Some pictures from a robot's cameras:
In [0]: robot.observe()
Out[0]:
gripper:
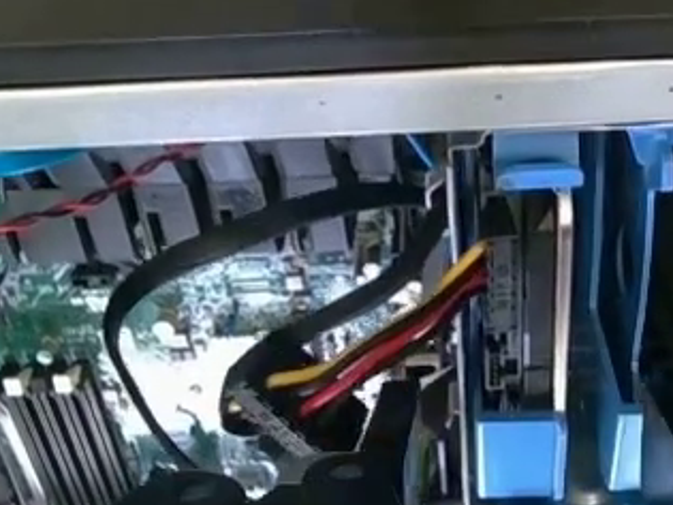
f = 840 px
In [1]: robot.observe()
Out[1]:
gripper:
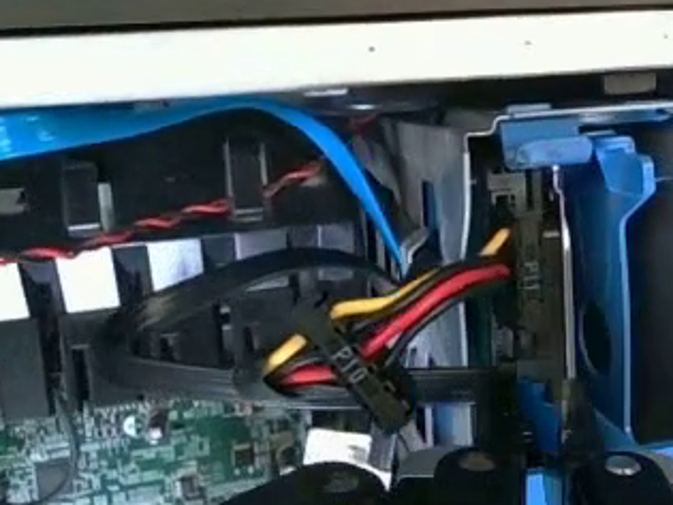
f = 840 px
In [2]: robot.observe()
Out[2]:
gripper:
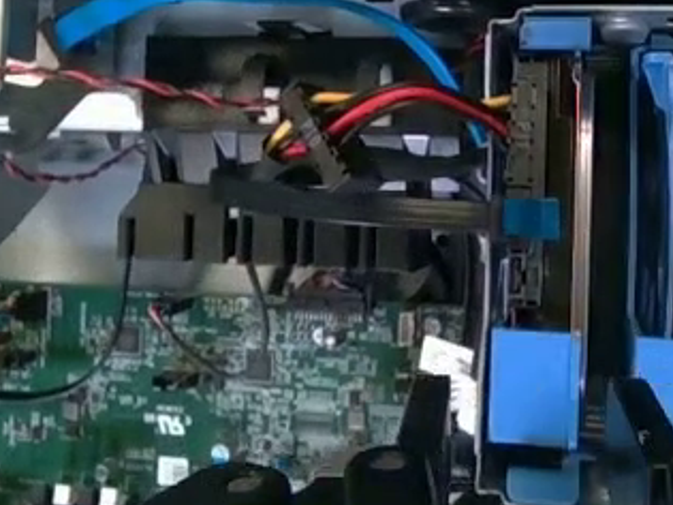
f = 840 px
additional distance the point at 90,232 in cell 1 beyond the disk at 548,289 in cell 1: 1 inch.
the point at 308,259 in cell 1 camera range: 9 inches.
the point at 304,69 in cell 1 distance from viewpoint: 6 inches.
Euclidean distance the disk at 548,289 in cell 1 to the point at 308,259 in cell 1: 3 inches.
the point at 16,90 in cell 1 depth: 5 inches.
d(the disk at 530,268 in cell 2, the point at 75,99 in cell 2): 5 inches.
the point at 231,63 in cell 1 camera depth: 5 inches.
